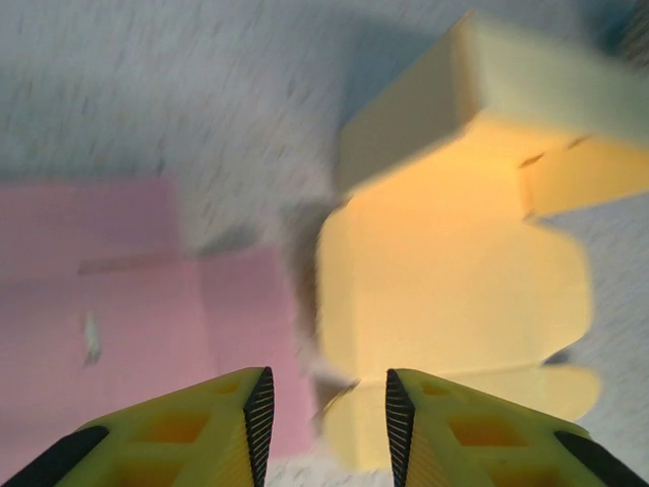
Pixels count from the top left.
Is point 248,391 less than 3 cm from the camera? Yes or no?
Answer: no
What's the depth to point 56,372? (Unit: centimeters) Use a full sentence.
Answer: The estimated depth of point 56,372 from the camera is 15.8 cm.
By what amount is point 499,105 deeper than point 469,427? (Unit: centimeters) Use a full sentence.
Answer: Compared with point 469,427, point 499,105 is farther from the lens by 6.5 cm.
What's the camera's distance to point 628,147? (Unit: centimeters) Use a full sentence.
Answer: The scene depth at point 628,147 is 16.6 cm.
Less than 8 cm between the lens and point 634,147? Yes or no?
Answer: no
How far off is point 469,427 from point 155,136? (Unit: centimeters) Use a full sentence.
Answer: The direct distance between point 155,136 and point 469,427 works out to 18.1 cm.
Using depth, how far is point 499,105 from point 628,147? (Unit: centimeters) Use a full sentence.
Answer: The Euclidean distance from point 499,105 to point 628,147 measures 7.7 cm.
